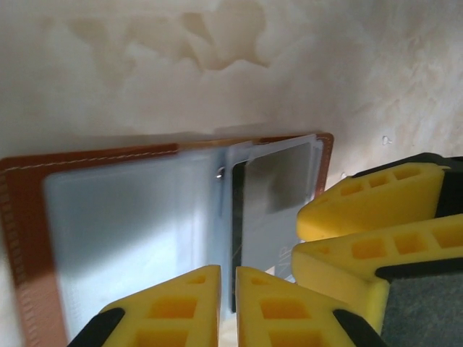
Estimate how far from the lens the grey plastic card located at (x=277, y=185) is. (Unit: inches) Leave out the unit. 6
